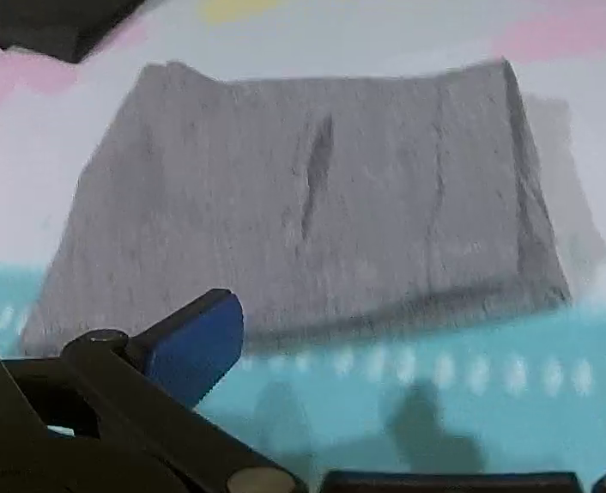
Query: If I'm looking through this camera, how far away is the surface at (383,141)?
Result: Roughly 13.4 inches.
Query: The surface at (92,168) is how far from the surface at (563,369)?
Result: That's roughly 11.5 inches.
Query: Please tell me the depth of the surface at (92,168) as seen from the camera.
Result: I'd say 15.2 inches.
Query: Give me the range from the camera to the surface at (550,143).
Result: The surface at (550,143) sits about 14.8 inches away.
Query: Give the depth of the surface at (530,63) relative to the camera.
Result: The depth is 16.9 inches.
